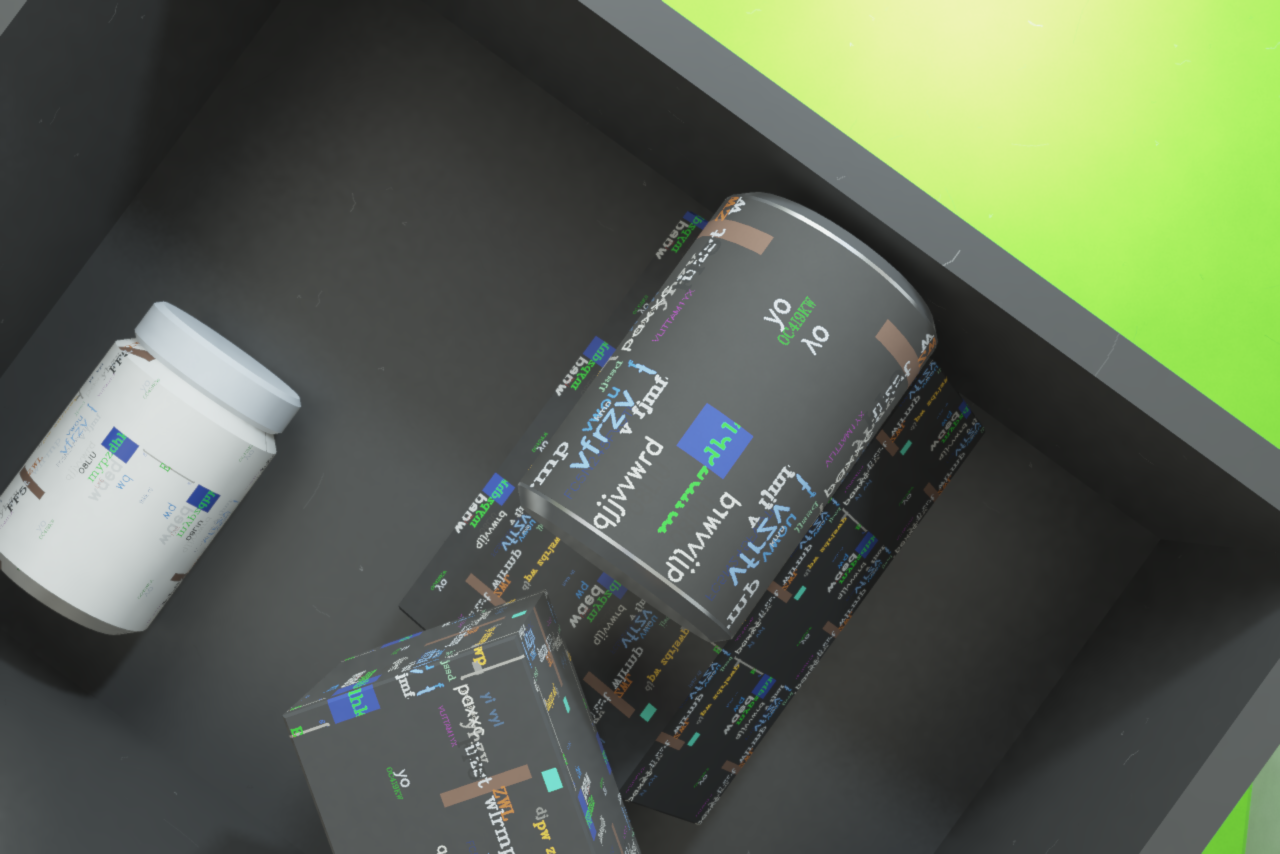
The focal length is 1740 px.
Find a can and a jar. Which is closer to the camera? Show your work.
Can: pixel (732, 411), depth: about 45.9 cm
Jar: pixel (141, 472), depth: about 56.5 cm
Compare the depths: 45.9 < 56.5
Closer: can
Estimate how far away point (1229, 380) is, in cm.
63.5
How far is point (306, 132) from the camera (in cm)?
63.3
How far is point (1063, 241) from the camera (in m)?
0.64
